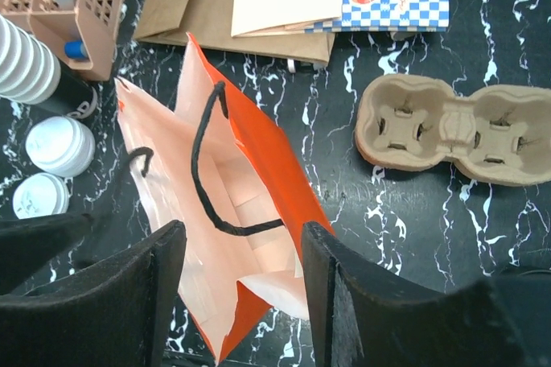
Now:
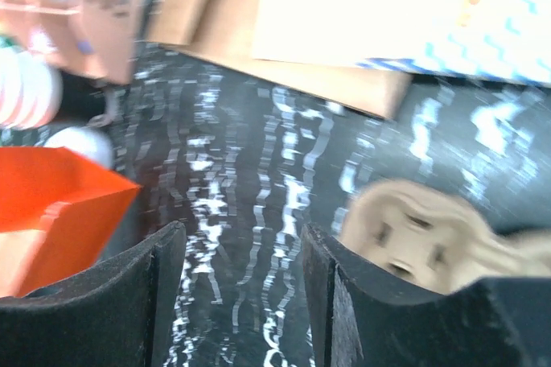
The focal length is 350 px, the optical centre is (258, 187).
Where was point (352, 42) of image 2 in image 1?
[297, 16]
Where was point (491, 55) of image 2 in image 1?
[378, 15]
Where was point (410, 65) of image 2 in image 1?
[334, 24]
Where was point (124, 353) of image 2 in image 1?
on the gripper
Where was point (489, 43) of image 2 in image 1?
[375, 9]
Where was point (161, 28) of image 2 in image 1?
[148, 25]
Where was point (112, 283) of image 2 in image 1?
on the gripper
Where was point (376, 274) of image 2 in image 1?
on the gripper
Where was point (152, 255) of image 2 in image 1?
on the gripper
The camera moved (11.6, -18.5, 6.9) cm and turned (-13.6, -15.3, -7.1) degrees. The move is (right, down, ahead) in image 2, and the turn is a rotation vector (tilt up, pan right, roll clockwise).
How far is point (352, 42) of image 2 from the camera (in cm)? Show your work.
Same point in image 1: (297, 16)
Lens distortion: small
Without the rotation = (297, 16) rotated by (13.6, 15.3, 7.1) degrees = (447, -110)
Shift in y = -110 - 42 = -152 px
Pixels from centre = -110 - 187 = -297 px
Depth = (focal length * move down - pixels from centre * move ahead) / shift = (350 * (-18.5) - (-297) * 6.9) / (-152) = (-6475 - (-2049.3)) / (-152) = -4425.7 / (-152) = 29.1 cm
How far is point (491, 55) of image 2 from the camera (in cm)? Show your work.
Same point in image 1: (378, 15)
Lens distortion: small
Without the rotation = (378, 15) rotated by (13.6, 15.3, 7.1) degrees = (568, -118)
Shift in y = -118 - 55 = -173 px
Pixels from centre = -118 - 187 = -305 px
Depth = (focal length * move down - pixels from centre * move ahead) / shift = (350 * (-18.5) - (-305) * 6.9) / (-173) = (-6475 - (-2104.5)) / (-173) = -4370.5 / (-173) = 25.3 cm
